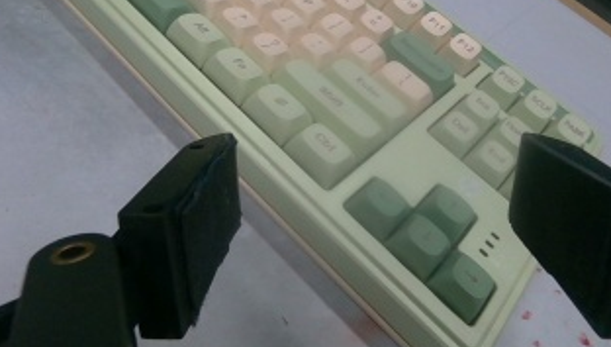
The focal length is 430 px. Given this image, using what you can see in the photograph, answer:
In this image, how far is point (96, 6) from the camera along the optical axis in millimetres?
180

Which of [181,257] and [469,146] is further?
[469,146]

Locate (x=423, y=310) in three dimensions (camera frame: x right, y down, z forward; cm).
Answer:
(3.8, 4.4, 13.6)

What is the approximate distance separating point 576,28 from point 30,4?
0.402 m

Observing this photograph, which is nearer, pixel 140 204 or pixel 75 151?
pixel 140 204

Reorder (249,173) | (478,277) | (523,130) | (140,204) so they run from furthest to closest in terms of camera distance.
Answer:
(523,130) > (249,173) > (478,277) > (140,204)

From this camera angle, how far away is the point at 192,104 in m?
0.164

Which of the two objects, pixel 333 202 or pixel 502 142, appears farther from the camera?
pixel 502 142

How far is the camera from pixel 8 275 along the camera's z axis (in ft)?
0.432

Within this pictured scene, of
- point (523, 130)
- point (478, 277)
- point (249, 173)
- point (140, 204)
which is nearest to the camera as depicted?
point (140, 204)

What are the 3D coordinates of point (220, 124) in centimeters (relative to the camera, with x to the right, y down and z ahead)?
(-3.1, -1.8, 16.0)

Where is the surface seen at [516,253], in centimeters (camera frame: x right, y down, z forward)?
(7.9, 3.0, 15.5)

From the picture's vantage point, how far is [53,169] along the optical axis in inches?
6.04

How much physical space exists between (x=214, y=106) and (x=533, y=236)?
4.62 inches

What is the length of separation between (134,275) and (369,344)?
99 mm

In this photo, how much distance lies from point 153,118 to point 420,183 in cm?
11.0

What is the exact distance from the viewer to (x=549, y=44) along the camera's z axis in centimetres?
31.9

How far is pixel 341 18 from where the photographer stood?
0.198m

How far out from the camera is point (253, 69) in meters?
0.166

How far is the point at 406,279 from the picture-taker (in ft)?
0.455

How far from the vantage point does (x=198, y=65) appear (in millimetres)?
171

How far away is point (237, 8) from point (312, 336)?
13.6 centimetres

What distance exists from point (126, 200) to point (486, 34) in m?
0.269
